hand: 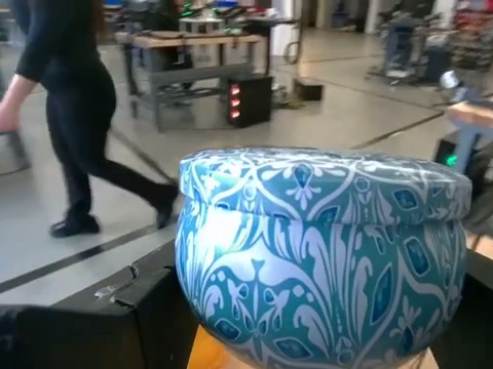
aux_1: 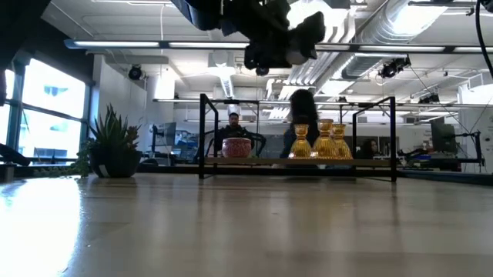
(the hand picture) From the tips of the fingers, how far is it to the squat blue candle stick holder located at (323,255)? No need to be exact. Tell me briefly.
Estimated at 2 inches.
